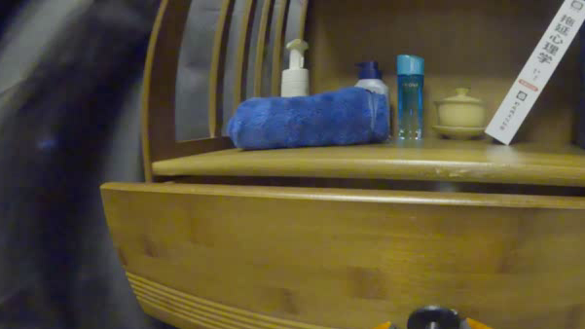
- the white pump bottle at (296, 69) observed depth (centimetres): 49
- the rolled blue towel at (308, 120) depth estimate (centimetres): 32
- d_depth(the small lidded pot at (460, 111), the countertop at (580, 170)) (centimetres): 24
- range delta the teal bottle at (409, 95) minus pixel (575, 166) (centimetres): 28
- distance camera to pixel (246, 111) (centimetres): 33
